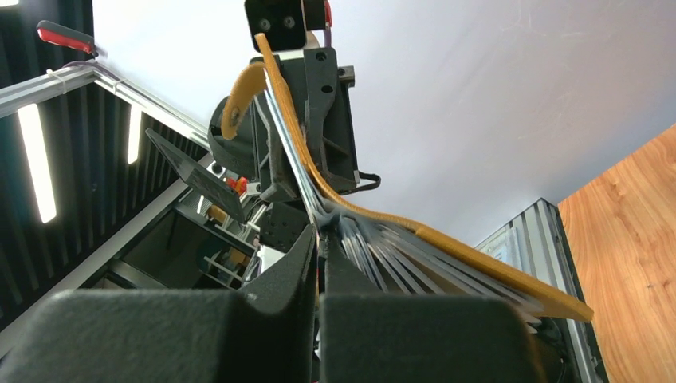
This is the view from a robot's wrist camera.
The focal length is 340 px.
Hey, which is nearer the camera, the point at <84, 185> or the point at <363, 347>?
A: the point at <84, 185>
B: the point at <363, 347>

B

What's the distance between the point at <76, 95> and the point at <134, 141>?
A: 1.7 meters
B: 3.2 meters
C: 0.9 meters

C

Work out which of the point at <134, 141> and the point at <76, 95> is closer to the camera.
A: the point at <76, 95>
B: the point at <134, 141>

A

Report the depth value at the point at <108, 176>.
A: 3.3 meters
B: 1.6 meters

A

Which is at less depth: the point at <108, 240> or the point at <118, 104>?
A: the point at <108, 240>
B: the point at <118, 104>

B

